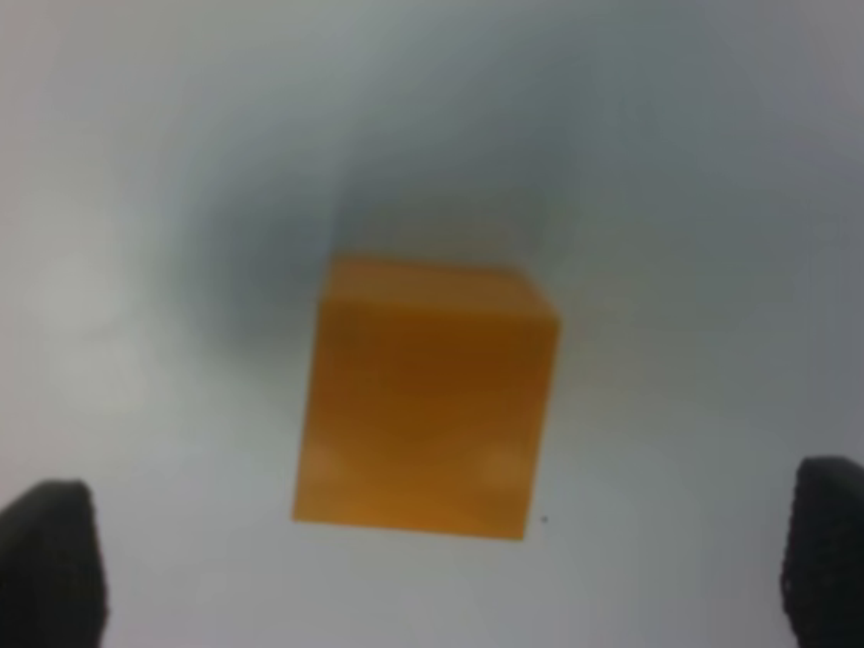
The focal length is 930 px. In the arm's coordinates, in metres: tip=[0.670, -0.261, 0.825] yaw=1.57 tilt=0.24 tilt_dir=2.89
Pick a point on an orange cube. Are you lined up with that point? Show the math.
Orange cube: pixel (429, 398)
Where the gripper would land: (411, 434)
Offset right in the picture ≈ 0.003 m
Offset up in the picture ≈ 0.006 m
Picture right, in the arm's axes = (cos(yaw), sin(yaw)) = (cos(1.57), sin(1.57)) = (0.001, 1.000)
Picture up, in the arm's axes = (-sin(yaw), cos(yaw)) = (-1.000, 0.001)
Move = offset right · picture right + offset up · picture up = 0.003 · (0.001, 1.000) + 0.006 · (-1.000, 0.001) = (-0.006, 0.003) m
New position = tip + move = (0.670, -0.261) + (-0.006, 0.003) = (0.664, -0.258) m
Distance to move = √((-0.006)² + 0.003²) = 0.007 m
Lined up (within 0.02 m)? 0.007 < 0.02, so yes
